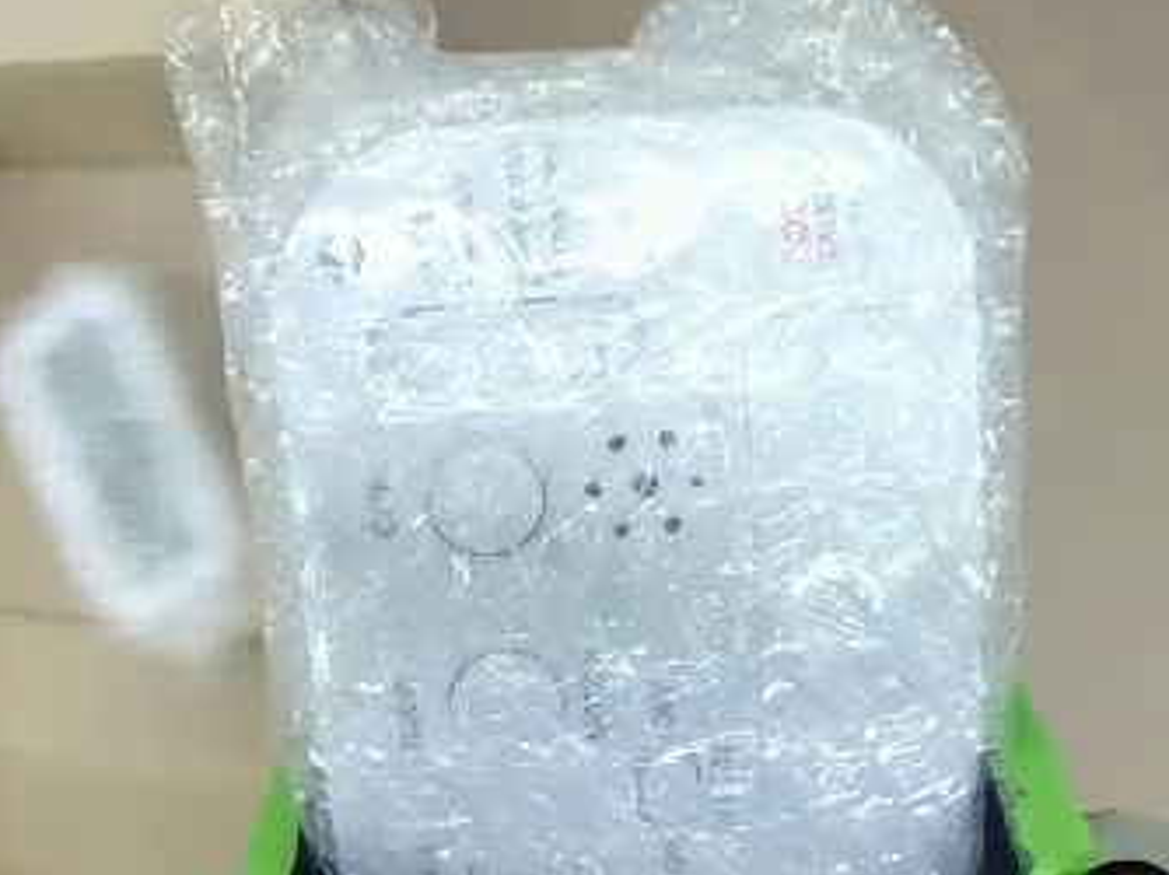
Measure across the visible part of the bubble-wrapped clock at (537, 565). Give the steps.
Actual span ≈ 7.4 cm
Edges: (266, 612), (1015, 484)
Apparent span = sqrt((1015 - 266)^2 + (612 - 484)^2) = 760 px
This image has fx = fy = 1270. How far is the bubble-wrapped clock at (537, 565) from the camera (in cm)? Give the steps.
Depth = focal length * actual span / apparent span = 1270 * 7.4 / 760 = 12.4 cm
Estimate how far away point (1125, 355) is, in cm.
49.3
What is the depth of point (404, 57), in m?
0.119
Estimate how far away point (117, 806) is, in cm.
51.8
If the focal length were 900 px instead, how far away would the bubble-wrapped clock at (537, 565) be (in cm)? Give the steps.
Depth = focal length * actual span / apparent span = 900 * 7.4 / 760 = 8.8 cm
